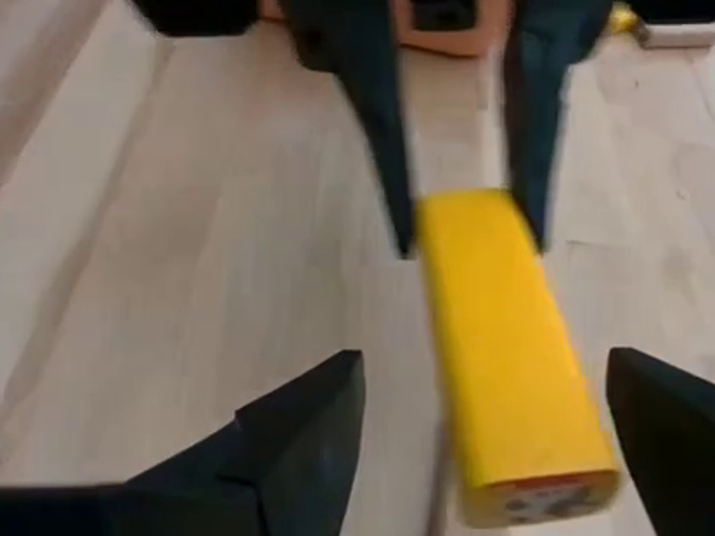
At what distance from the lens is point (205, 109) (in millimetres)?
324

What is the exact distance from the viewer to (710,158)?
353mm

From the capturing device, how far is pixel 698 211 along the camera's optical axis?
323mm

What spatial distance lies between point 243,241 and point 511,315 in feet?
0.636

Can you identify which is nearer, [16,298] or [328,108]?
[16,298]

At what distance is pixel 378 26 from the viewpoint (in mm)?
130

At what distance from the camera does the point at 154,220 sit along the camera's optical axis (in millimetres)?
279

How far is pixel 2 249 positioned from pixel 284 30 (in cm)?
21.1

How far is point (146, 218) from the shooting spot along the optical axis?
10.96 inches

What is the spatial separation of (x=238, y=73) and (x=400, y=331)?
0.191 m

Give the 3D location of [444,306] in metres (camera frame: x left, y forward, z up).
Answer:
(-0.017, 0.107, -0.008)

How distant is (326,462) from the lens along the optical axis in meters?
0.081

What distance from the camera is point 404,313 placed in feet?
0.860

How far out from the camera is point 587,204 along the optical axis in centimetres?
31.5

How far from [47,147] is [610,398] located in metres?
0.291

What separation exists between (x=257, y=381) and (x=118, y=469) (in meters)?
0.057

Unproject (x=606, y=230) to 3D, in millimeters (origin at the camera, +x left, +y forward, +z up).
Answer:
(-143, 305, 21)

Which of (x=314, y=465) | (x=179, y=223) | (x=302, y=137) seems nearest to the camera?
(x=314, y=465)

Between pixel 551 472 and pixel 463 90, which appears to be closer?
pixel 551 472

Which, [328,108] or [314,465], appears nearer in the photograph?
[314,465]

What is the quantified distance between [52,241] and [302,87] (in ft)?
0.522

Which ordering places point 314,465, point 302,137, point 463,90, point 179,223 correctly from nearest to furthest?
point 314,465 → point 179,223 → point 302,137 → point 463,90

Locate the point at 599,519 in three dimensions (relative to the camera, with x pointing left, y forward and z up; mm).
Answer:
(-99, 216, -103)
